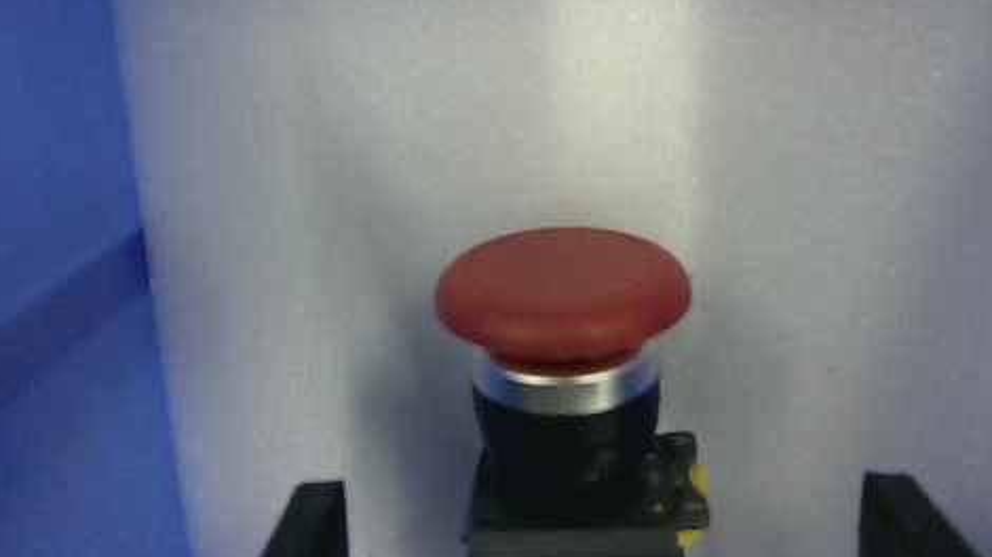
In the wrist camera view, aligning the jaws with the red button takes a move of 6 millimeters left and 38 millimeters up.
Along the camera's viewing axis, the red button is 146 millimeters out.
